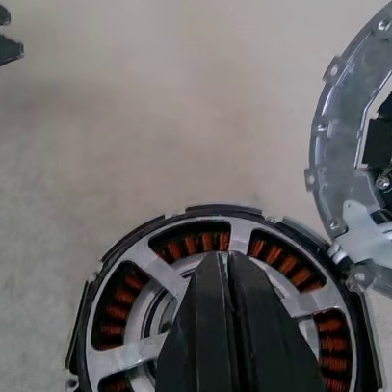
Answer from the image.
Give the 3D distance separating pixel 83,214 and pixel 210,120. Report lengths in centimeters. 8.8
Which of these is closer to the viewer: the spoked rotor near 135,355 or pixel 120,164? spoked rotor near 135,355
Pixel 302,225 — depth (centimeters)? 12.5
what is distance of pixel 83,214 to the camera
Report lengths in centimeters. 17.1
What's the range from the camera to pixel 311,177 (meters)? 0.122
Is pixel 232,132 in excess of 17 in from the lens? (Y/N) N
